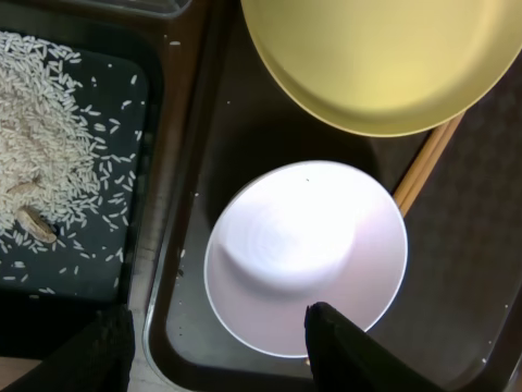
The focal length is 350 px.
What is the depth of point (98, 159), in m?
0.216
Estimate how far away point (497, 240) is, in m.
0.265
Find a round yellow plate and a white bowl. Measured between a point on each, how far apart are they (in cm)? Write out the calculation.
Round yellow plate: at (384, 64), depth ≈ 22.5 cm
White bowl: at (307, 246), depth ≈ 24.5 cm
Offset in the image plane ≈ 12.7 cm
Depth offset = 24.5 - 22.5 = 2.0 cm
Straight-line distance = sqrt(offset in the image plane^2 + depth offset^2) = sqrt(12.7^2 + 2.0^2) = 12.9 cm
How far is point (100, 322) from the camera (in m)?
0.078
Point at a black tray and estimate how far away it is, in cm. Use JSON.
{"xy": [455, 327], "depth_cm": 27.9}
